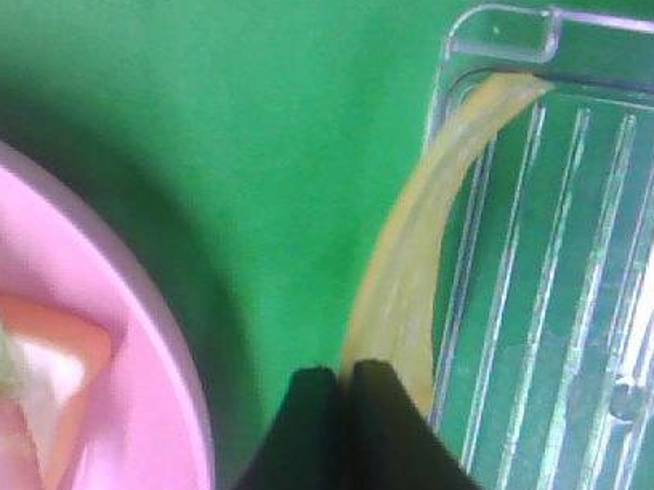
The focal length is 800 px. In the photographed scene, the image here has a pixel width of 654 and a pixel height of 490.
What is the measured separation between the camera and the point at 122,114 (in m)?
0.219

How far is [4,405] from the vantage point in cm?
20.8

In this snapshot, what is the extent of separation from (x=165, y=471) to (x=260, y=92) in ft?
0.370

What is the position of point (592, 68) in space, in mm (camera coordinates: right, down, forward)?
(67, -45, 201)

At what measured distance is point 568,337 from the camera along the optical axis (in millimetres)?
222

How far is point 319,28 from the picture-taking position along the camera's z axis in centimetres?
20.8

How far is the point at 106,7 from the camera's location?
0.212 m

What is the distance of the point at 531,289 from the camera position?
0.220m

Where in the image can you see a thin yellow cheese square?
(393, 269)

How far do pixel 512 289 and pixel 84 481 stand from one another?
138 mm

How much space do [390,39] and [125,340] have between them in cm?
11.0

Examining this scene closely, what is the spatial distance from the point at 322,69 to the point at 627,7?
0.078m

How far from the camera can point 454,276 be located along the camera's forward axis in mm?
221

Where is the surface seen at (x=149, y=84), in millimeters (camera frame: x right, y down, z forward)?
(-48, -44, 216)

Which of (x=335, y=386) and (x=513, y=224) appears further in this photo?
(x=513, y=224)

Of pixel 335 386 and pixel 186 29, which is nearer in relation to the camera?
pixel 335 386

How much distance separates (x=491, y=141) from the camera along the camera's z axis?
209mm
